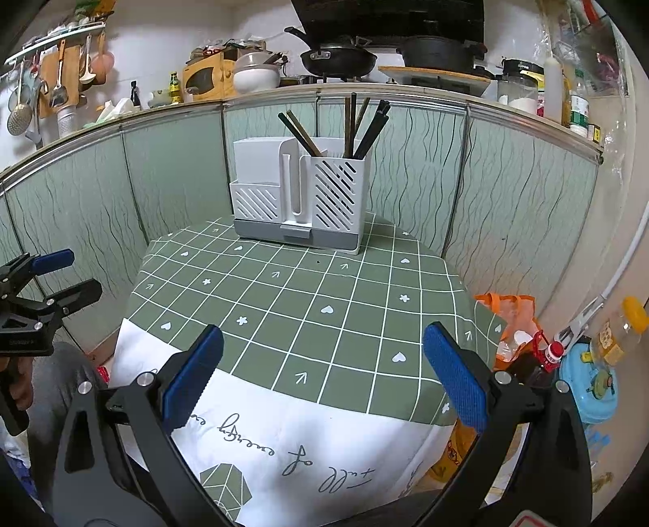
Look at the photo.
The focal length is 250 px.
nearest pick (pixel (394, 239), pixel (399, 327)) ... pixel (399, 327)
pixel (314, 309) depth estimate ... 32 cm
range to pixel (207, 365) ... 8 cm
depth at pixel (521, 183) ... 48 cm
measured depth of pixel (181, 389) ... 6 cm
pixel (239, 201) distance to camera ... 43 cm
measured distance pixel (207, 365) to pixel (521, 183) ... 74 cm
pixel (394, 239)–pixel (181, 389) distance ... 46 cm
